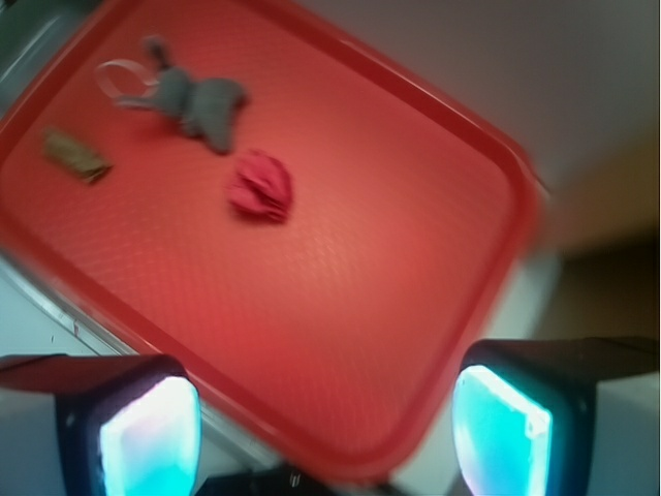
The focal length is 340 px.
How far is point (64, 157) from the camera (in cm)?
27.8
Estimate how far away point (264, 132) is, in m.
0.29
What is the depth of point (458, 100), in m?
0.31
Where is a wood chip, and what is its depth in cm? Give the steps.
Location: (75, 155)
Edge pixels: (66, 168), (81, 143)
Span in the image = √((81 - 66)² + (168 - 143)²) = 29 px
Actual span ≈ 2.5 cm
Depth = focal length · actual span / span in the image = 340 · 2.5 / 29 = 29.3 cm
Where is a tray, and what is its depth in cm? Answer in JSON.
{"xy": [413, 239], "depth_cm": 28.9}
